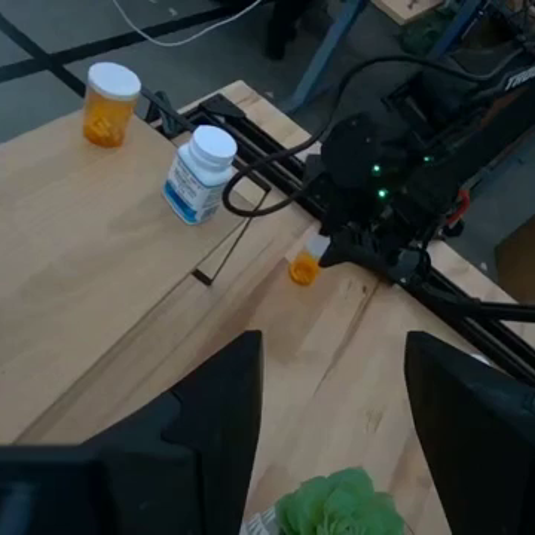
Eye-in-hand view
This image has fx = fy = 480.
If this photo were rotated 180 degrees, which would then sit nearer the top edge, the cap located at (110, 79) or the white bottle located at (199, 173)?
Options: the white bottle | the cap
the white bottle
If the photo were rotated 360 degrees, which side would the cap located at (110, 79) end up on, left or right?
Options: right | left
left
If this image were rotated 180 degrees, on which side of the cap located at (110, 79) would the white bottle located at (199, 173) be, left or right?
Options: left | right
left
